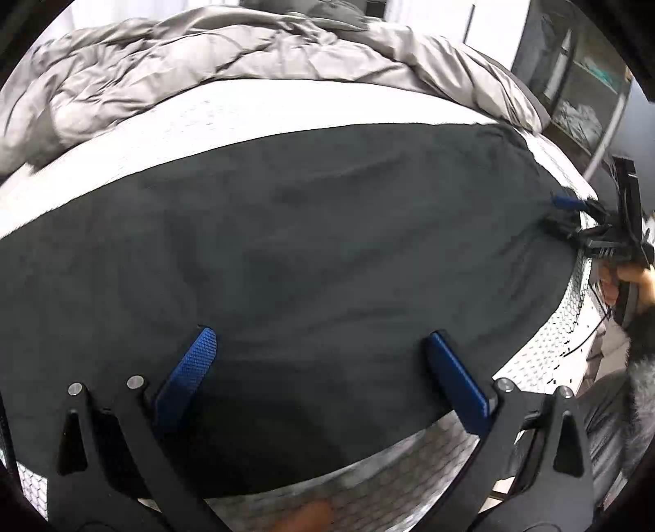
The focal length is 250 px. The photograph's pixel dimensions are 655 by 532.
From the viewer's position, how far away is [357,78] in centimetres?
52.2

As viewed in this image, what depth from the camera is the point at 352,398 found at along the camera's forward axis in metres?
0.100

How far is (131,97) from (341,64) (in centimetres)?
50.5

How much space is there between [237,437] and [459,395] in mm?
93

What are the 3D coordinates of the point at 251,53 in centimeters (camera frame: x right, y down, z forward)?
(-17.1, -51.8, 46.0)

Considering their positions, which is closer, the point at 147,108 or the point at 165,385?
the point at 165,385

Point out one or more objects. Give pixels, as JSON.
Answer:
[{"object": "grey duvet", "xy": [205, 61]}, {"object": "white honeycomb-patterned mattress", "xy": [573, 327]}]

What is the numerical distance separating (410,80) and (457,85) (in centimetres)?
14.8

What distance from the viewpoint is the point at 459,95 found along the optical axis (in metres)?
0.562

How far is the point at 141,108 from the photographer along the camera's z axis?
0.369 meters

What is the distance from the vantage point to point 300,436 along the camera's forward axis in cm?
9.1

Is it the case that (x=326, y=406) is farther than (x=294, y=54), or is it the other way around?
(x=294, y=54)

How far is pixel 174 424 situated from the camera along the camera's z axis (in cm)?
6.3

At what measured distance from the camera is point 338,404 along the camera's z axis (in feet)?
0.324

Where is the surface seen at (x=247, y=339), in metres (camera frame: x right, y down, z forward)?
(-0.034, 0.037, 0.112)

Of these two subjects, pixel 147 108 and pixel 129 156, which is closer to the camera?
pixel 129 156

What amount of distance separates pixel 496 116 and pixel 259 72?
0.706 m

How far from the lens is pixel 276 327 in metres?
0.117
